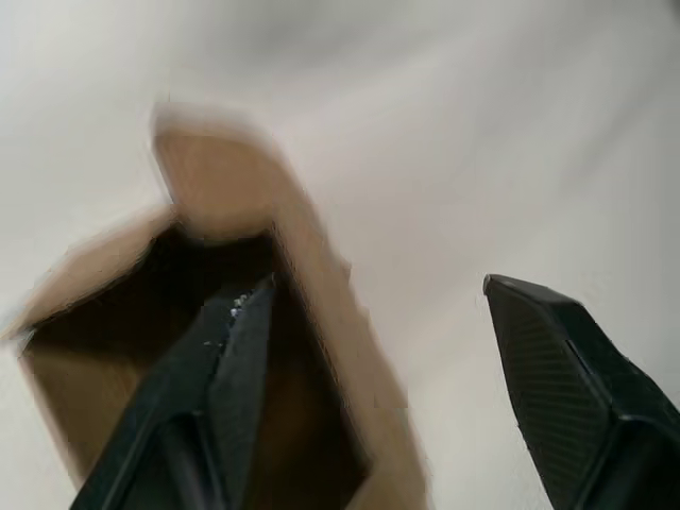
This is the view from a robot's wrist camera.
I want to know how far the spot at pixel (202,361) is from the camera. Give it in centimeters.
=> Around 6.2 cm.
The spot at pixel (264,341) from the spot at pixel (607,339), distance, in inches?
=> The distance is about 2.4 in.
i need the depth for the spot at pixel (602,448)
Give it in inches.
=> The camera is 2.2 in from the spot at pixel (602,448).
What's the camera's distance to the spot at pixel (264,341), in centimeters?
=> Maybe 8.5 cm.
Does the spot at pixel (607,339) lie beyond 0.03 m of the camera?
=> Yep
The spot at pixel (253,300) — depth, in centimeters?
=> Its depth is about 7.7 cm.
